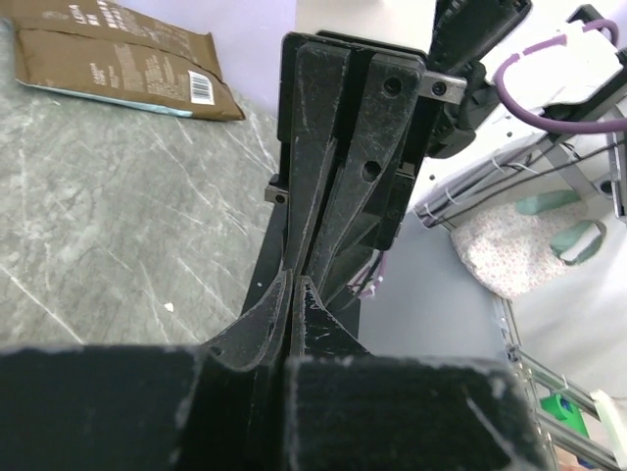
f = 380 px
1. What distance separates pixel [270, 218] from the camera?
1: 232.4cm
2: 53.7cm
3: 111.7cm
2: 53.7cm
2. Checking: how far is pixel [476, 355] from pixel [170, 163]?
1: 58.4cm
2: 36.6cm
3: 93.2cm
1: 58.4cm
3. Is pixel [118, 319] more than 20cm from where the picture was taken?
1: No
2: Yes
2: Yes
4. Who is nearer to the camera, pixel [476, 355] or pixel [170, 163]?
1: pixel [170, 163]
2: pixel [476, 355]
1: pixel [170, 163]
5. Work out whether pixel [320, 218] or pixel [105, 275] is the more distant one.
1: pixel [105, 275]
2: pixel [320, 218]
1: pixel [105, 275]
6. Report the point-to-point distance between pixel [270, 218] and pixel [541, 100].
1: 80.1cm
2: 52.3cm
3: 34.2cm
3: 34.2cm
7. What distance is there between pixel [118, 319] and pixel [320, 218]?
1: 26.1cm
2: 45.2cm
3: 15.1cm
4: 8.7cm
1: 26.1cm
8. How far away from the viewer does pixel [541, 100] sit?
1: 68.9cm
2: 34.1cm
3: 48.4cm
2: 34.1cm
